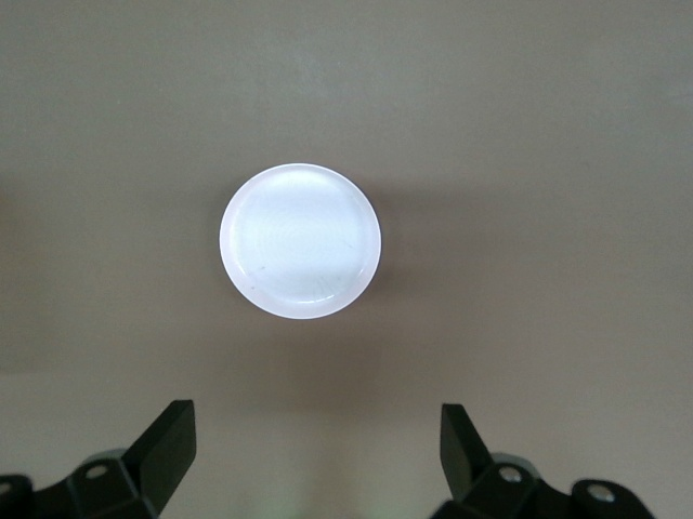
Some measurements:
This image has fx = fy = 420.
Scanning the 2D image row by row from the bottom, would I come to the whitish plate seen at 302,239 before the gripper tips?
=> no
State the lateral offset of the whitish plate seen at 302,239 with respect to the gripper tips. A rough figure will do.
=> 4 cm to the left
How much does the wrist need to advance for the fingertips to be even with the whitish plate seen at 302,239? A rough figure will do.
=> 34 cm
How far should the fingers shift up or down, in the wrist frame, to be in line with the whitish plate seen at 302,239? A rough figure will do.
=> 5 cm up
